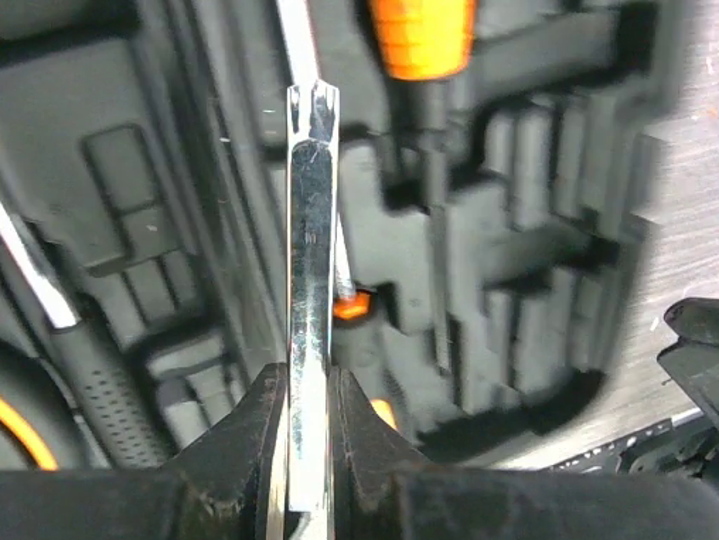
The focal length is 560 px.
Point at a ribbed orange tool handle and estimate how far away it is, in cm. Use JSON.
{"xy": [421, 7], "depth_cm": 14.6}
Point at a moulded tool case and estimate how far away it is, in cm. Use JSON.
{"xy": [122, 95], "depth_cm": 13.4}
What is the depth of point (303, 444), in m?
0.132
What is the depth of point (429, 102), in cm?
16.5
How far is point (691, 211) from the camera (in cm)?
28.5
